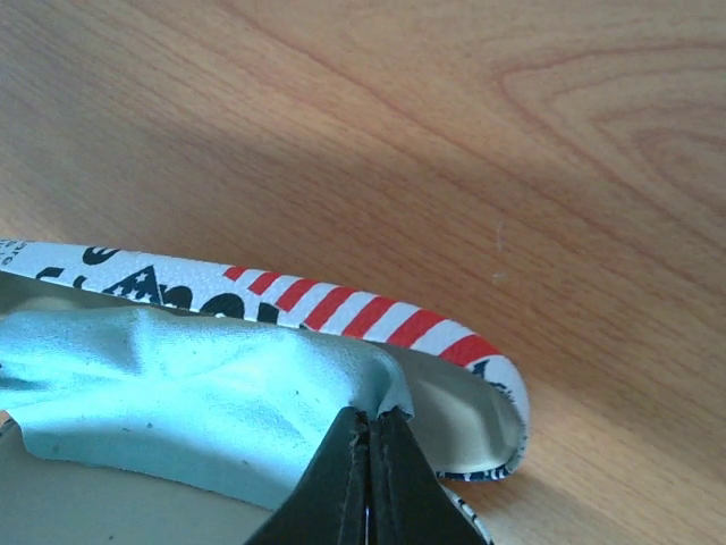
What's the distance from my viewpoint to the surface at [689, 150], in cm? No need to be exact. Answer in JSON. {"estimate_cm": 9}
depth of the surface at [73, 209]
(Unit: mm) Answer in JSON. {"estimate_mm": 164}
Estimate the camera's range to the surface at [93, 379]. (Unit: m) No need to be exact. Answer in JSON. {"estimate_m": 0.13}
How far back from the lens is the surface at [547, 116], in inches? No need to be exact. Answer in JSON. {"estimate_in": 4}
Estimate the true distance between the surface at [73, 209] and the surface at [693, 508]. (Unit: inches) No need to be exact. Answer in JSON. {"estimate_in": 8}
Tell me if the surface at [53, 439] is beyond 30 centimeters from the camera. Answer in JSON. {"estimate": false}
